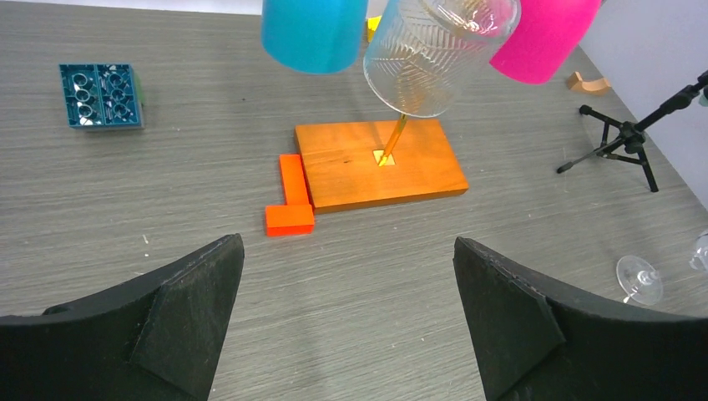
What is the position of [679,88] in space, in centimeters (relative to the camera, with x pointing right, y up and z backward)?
(59.9, 20.8, -65.8)

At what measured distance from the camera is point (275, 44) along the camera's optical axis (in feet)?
0.920

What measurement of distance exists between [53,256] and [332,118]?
13.72 inches

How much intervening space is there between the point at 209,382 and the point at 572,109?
74.9 centimetres

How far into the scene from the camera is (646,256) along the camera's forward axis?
20.74 inches

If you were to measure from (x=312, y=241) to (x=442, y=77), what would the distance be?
0.251m

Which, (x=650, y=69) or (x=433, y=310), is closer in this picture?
(x=433, y=310)

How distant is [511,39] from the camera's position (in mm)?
327

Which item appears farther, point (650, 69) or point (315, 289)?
point (650, 69)

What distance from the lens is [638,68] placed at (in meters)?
0.715

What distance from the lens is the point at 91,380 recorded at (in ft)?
0.211

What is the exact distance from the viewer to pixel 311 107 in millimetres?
508

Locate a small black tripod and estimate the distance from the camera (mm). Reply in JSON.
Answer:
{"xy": [622, 138], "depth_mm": 562}

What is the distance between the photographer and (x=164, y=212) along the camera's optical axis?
1.256 feet

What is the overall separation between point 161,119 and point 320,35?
0.276 meters

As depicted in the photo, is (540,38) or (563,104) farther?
(563,104)

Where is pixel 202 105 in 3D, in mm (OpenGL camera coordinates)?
(-196, 123, -464)

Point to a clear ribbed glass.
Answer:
(430, 58)

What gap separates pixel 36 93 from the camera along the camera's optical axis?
41.4 cm

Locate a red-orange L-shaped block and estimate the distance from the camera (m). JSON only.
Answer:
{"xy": [288, 205], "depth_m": 0.395}
